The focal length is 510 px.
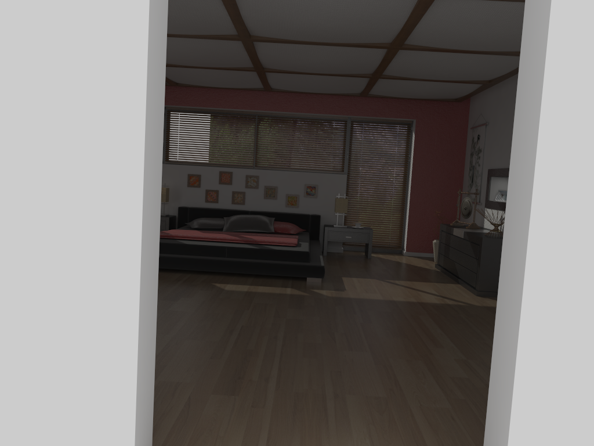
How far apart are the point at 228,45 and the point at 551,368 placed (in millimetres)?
4365

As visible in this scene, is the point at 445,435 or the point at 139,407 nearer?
the point at 139,407

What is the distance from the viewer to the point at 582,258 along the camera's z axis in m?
1.59

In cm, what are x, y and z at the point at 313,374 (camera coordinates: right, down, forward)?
(9, 86, 291)

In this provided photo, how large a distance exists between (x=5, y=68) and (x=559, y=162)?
172 cm

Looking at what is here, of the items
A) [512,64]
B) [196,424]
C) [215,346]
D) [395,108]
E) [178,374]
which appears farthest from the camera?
[395,108]

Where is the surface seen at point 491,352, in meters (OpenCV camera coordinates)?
(1.32, 0.88, 3.49)

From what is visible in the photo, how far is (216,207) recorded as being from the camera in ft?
26.0

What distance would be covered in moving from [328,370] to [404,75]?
4.07m

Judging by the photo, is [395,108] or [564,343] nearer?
[564,343]

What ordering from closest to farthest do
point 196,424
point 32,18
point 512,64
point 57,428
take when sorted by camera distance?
point 32,18, point 57,428, point 196,424, point 512,64

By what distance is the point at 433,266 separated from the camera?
7.09 metres

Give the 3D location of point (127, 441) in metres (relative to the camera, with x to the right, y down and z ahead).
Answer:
(-0.55, 0.71, 1.67)

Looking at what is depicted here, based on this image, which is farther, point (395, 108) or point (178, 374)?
point (395, 108)

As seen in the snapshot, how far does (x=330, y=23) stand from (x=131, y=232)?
299cm

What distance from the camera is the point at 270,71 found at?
20.4ft

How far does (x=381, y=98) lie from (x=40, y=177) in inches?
268

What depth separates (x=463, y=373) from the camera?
308 centimetres

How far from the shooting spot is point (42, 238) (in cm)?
162

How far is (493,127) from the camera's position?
6.76 meters

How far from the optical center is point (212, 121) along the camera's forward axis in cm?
816

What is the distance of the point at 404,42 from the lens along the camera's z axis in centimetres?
460

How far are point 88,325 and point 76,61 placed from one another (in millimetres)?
822
